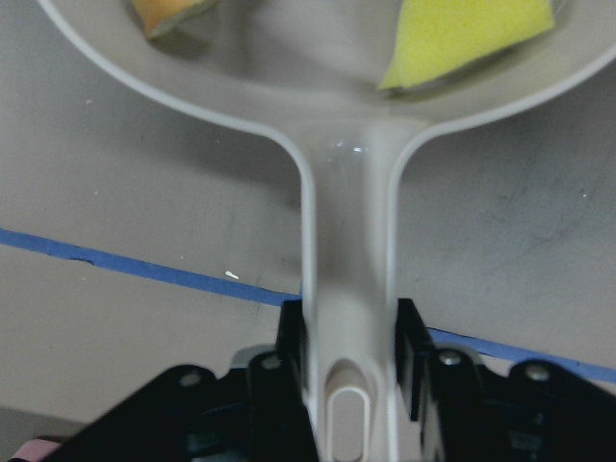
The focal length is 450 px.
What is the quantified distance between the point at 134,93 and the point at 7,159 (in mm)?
79

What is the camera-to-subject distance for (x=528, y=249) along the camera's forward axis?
240mm

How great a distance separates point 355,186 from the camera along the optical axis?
0.519ft

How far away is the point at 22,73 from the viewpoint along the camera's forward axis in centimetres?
22.0

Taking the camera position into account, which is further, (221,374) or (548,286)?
(221,374)

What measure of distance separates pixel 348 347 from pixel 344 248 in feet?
0.114

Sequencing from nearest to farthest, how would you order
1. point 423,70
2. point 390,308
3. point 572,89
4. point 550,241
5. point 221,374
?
point 390,308, point 423,70, point 572,89, point 550,241, point 221,374

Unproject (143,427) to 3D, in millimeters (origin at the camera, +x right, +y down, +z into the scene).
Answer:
(-33, 39, 88)

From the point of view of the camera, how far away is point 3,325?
0.262m

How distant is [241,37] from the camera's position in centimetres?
18.8

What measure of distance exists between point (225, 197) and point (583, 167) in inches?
7.29

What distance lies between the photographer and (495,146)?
0.225m

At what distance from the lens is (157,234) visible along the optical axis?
0.796 feet

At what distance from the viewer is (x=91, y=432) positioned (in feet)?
0.282

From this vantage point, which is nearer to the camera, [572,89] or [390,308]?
[390,308]

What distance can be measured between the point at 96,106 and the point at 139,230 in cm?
6.7

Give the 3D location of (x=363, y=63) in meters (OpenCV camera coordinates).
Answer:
(0.022, -0.071, 0.188)

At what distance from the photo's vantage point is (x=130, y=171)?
9.18 inches

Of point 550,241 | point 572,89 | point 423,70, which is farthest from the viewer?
point 550,241

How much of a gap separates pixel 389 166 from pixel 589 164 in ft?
0.442

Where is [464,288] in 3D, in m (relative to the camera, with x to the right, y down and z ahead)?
(0.085, 0.032, 0.248)

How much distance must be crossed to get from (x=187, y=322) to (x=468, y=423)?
203 mm

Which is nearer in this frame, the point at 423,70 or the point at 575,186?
the point at 423,70
